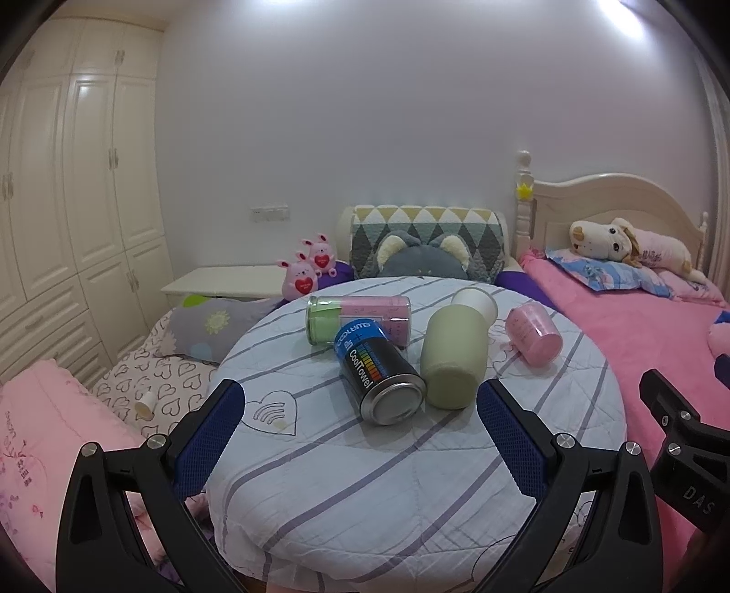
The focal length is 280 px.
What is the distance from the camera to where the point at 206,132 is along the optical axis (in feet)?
4.186

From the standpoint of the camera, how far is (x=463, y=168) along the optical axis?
43.85 inches

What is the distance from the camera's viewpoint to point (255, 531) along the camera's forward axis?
0.504ft

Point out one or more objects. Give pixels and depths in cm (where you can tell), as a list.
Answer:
- black CoolTowel can (379, 372): 23.4 cm
- clear pink-green jar (387, 313)
- pink cup (534, 334): 29.0 cm

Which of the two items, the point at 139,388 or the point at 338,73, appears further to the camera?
the point at 338,73

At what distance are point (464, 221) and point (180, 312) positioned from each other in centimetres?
133.4

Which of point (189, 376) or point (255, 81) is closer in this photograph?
point (189, 376)

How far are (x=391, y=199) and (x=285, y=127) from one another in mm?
658

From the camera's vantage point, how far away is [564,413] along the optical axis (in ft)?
0.711

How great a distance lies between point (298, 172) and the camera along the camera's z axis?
1298mm

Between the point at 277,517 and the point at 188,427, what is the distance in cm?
15.5

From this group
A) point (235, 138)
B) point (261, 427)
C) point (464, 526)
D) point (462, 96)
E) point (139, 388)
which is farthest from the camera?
point (235, 138)

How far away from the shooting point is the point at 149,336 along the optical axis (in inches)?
46.18

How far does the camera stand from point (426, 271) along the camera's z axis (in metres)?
0.992

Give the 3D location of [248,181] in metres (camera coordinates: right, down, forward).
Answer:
(-0.608, -0.652, 1.371)

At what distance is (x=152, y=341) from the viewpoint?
44.87 inches

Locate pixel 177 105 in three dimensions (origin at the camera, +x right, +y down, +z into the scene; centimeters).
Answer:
(-117.9, -126.3, 121.3)

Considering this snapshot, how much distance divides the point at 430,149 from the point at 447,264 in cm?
56.2
